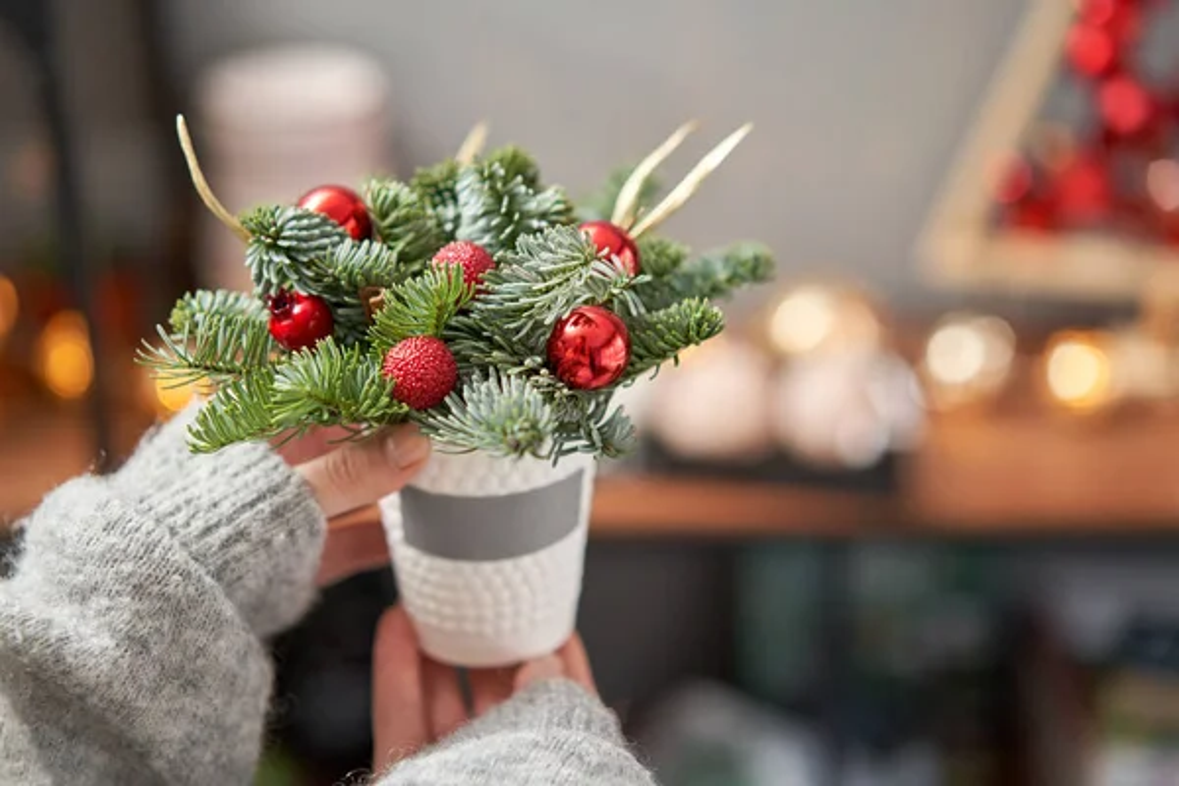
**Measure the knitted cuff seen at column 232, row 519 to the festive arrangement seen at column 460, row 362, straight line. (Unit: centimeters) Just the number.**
10.7

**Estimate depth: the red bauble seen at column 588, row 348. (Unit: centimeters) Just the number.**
74.1

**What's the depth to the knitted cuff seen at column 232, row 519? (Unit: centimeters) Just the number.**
79.5

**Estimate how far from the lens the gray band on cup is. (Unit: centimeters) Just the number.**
83.5

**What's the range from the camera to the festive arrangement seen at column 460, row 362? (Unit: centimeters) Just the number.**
76.9

